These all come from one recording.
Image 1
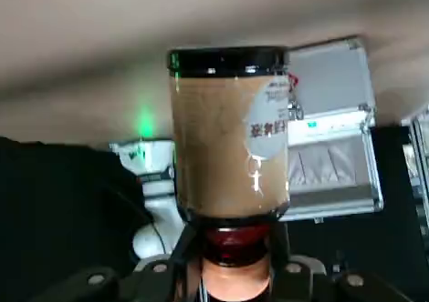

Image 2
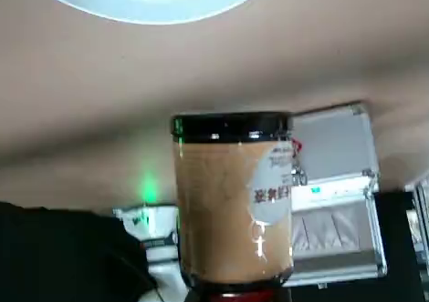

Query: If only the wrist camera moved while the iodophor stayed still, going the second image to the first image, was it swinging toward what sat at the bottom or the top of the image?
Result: the bottom
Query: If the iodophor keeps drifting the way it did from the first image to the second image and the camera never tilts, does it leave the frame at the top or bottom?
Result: bottom
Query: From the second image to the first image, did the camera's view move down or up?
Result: down
